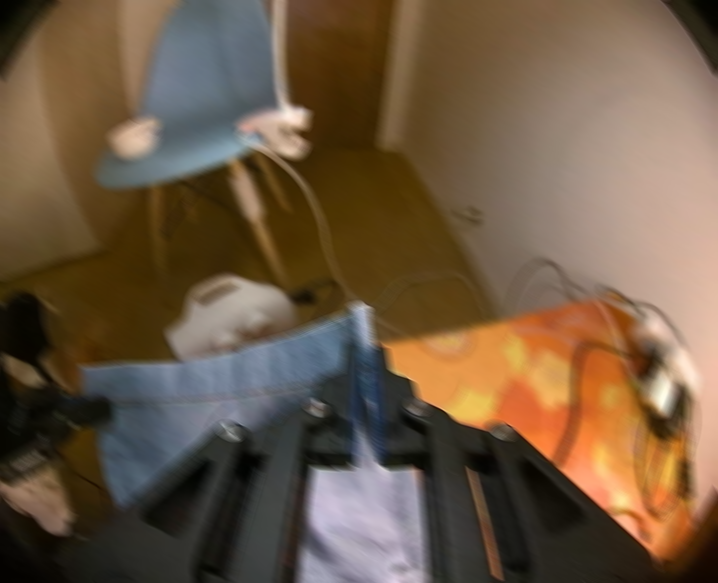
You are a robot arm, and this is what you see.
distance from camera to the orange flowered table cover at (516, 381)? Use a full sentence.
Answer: Seen from the camera, the orange flowered table cover at (516, 381) lies at a depth of 21.3 cm.
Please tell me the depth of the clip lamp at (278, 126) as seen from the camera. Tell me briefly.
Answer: The clip lamp at (278, 126) sits 33.3 cm from the camera.
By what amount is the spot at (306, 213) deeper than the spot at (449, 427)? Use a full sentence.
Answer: Behind the spot at (449, 427), at a greater camera distance, sits the spot at (306, 213), by 84.0 cm.
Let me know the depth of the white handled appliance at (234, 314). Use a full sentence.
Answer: From the viewpoint of this photo, the white handled appliance at (234, 314) is 38.9 cm away.
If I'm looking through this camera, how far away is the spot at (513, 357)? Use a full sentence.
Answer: Judging by eye, the spot at (513, 357) is 23.0 cm from the camera.
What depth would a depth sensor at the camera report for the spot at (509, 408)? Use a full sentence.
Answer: The range from the camera to the spot at (509, 408) is 19.5 cm.
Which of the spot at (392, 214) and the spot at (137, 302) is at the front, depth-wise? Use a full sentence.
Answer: For the spot at (392, 214) versus the spot at (137, 302), closer to the camera is the spot at (137, 302).
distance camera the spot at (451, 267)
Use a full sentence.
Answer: From where the picture was taken, the spot at (451, 267) is about 81.6 cm away.
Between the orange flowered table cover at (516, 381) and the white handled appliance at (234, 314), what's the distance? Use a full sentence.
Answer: In the real scene, the orange flowered table cover at (516, 381) and the white handled appliance at (234, 314) are separated by 38.2 cm, point to point.
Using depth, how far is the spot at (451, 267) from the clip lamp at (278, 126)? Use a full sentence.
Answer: A straight line from the spot at (451, 267) to the clip lamp at (278, 126) would be 64.8 cm long.
